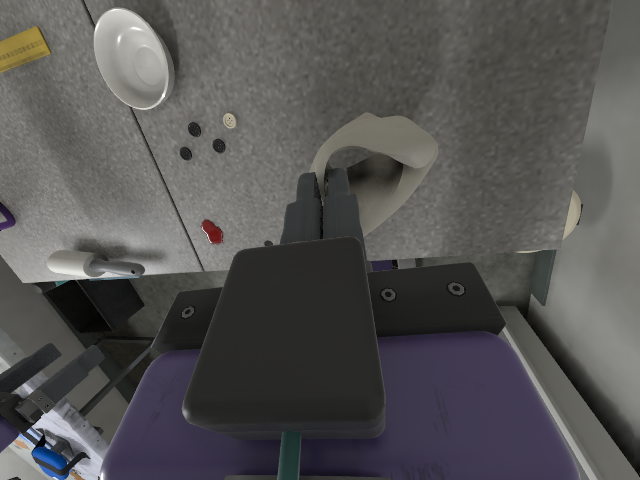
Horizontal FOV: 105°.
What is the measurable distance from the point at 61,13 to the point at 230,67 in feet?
0.860

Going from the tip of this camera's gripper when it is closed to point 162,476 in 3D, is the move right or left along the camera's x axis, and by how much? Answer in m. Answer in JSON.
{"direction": "left", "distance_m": 0.035}

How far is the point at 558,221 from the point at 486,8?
27.0 cm

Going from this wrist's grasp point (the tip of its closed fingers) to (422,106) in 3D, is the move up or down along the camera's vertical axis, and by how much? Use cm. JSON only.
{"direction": "up", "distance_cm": 13.4}

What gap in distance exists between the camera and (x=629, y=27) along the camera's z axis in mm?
669

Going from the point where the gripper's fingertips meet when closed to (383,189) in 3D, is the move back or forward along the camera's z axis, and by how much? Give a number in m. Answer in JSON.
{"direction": "forward", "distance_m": 0.027}

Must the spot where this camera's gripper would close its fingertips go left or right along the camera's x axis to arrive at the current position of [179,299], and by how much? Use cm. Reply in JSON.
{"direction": "left", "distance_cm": 5.0}

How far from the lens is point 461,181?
1.089 feet

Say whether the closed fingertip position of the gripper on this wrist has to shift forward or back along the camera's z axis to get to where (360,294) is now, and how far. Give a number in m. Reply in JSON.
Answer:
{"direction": "back", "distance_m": 0.110}

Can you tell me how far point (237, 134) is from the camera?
0.370 metres

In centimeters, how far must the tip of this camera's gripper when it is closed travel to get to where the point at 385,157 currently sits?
13.6

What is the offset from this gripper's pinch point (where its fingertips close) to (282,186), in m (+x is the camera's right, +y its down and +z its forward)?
(-0.063, -0.053, 0.235)

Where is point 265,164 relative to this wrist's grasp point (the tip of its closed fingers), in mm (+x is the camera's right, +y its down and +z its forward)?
(-88, -85, 226)

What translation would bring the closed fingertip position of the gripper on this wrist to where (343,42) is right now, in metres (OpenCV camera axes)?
(0.025, -0.205, 0.139)

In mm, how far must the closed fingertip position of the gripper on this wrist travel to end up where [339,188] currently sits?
29

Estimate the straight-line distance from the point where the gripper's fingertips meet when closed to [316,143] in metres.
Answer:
0.223

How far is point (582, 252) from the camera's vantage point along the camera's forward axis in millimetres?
907

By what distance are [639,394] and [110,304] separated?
2.686 metres

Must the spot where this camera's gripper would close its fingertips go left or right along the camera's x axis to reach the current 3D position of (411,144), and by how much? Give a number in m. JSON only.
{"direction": "right", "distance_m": 0.059}

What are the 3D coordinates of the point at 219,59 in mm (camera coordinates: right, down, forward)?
(-135, -243, 331)
